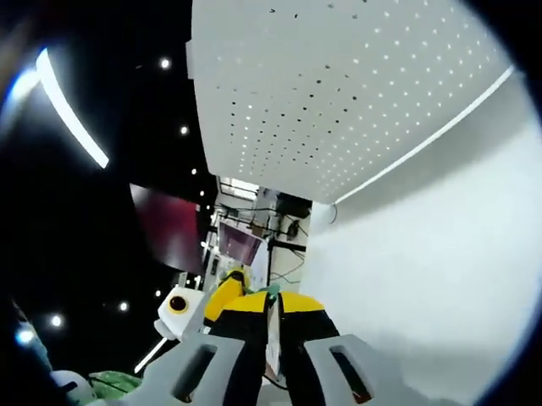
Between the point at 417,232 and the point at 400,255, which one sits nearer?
the point at 417,232

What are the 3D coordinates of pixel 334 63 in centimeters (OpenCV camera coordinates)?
(6.9, -16.5, 14.3)

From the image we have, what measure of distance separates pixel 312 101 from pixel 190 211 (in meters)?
0.60

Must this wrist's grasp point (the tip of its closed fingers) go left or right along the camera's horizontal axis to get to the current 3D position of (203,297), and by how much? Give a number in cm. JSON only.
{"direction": "left", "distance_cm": 10.6}

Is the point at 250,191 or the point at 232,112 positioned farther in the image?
the point at 250,191

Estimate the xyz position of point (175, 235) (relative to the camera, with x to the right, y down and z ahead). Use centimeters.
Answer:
(-46.4, 12.5, 75.4)

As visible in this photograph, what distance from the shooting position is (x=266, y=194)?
3.07 metres

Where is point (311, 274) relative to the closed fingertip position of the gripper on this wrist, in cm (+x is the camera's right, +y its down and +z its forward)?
(10.8, 15.2, 40.7)

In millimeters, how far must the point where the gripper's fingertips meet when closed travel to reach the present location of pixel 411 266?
206

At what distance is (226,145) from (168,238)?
676 mm

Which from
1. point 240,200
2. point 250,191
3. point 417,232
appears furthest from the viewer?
point 240,200

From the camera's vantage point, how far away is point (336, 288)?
0.38 metres

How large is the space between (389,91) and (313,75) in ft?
0.32

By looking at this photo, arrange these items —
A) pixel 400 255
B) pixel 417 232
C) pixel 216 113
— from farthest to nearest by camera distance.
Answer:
1. pixel 216 113
2. pixel 400 255
3. pixel 417 232

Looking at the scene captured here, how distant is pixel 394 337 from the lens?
168 mm

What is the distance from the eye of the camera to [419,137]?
195 mm

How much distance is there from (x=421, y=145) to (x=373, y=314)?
0.30 metres

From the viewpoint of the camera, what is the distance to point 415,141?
8.14 inches

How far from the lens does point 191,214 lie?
0.65 m

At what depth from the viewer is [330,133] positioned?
256 millimetres

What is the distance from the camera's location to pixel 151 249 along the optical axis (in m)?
0.90

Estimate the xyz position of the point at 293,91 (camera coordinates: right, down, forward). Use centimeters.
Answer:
(2.6, -15.5, 19.8)

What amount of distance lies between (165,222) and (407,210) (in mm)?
844

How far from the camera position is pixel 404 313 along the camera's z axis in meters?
0.17

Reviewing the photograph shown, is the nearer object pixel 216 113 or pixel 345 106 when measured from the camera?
pixel 345 106

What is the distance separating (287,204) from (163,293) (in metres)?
3.93

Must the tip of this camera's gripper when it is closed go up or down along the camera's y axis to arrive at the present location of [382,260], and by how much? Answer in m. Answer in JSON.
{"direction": "down", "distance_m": 0.036}
